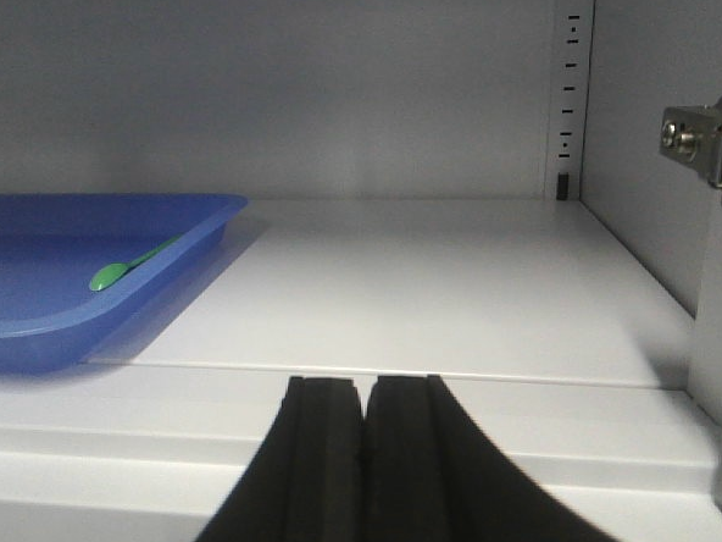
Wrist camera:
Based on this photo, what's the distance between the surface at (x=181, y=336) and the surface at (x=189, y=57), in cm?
38.3 centimeters
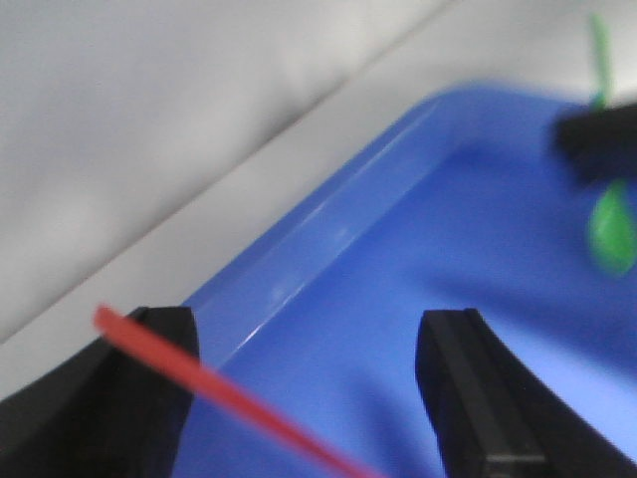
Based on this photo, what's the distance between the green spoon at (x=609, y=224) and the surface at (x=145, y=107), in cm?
29.8 centimeters
